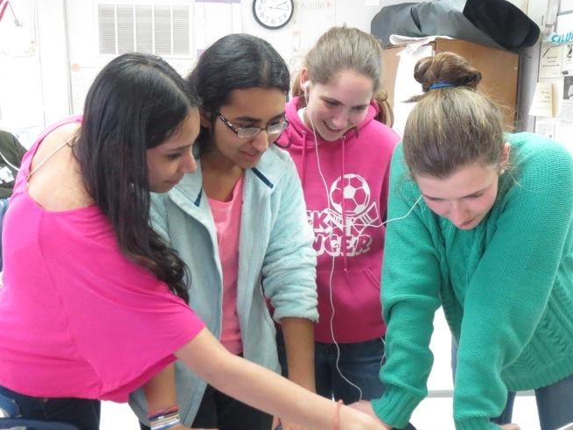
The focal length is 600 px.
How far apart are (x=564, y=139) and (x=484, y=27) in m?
0.85

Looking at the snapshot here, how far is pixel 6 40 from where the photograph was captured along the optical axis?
4791 mm

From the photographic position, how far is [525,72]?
159 inches

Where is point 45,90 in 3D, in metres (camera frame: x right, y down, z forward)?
(-1.99, -1.02, 4.89)

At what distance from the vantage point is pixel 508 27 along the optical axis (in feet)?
12.5

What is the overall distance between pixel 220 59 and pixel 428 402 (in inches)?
81.1

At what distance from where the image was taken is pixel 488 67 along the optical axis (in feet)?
13.1

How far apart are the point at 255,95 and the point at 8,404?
708mm

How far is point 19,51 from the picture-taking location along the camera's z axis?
4.82 metres

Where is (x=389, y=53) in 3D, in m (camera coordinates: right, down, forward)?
(0.78, -1.22, 4.62)

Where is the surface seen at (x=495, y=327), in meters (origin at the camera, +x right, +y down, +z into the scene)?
(0.35, 0.19, 1.02)

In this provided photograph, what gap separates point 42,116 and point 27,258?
450 centimetres

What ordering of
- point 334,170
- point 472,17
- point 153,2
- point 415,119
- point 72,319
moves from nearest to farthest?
point 72,319
point 415,119
point 334,170
point 472,17
point 153,2

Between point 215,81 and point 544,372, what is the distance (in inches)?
33.7

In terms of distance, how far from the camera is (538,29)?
3732mm

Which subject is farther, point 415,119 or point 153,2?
point 153,2

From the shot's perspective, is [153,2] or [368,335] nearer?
[368,335]

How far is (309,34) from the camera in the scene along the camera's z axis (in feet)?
16.4

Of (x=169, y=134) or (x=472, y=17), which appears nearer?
(x=169, y=134)

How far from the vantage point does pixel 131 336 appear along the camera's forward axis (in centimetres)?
87

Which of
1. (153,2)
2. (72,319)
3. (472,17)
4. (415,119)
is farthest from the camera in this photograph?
(153,2)

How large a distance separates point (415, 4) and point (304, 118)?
3389 millimetres

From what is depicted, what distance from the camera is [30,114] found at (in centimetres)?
491
